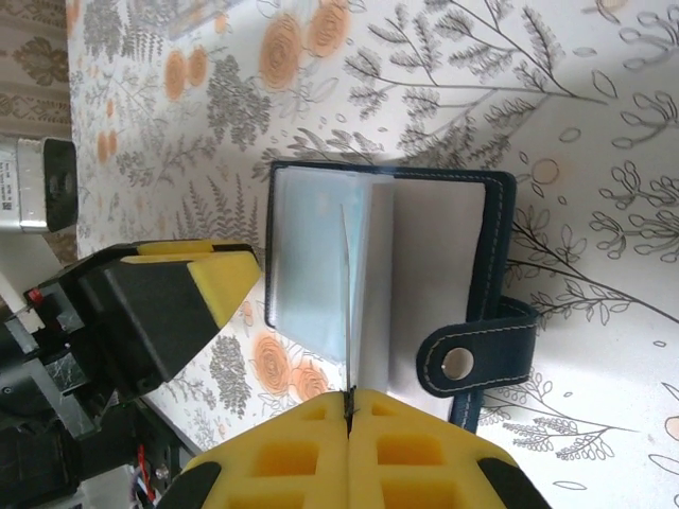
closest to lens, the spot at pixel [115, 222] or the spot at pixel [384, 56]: spot at pixel [384, 56]
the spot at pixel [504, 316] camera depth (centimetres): 14.5
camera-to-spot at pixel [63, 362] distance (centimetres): 16.5
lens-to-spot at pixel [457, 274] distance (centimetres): 15.2
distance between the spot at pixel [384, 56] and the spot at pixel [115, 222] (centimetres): 41.4
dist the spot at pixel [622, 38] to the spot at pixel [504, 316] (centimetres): 9.5
